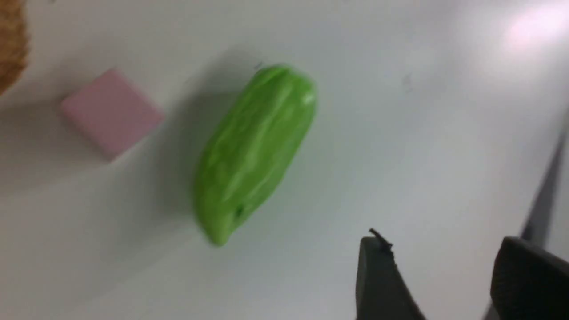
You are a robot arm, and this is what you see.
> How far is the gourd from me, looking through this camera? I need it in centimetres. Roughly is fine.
About 22 centimeters
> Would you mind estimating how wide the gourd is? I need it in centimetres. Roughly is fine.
About 5 centimeters
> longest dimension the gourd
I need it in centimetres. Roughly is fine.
About 11 centimeters
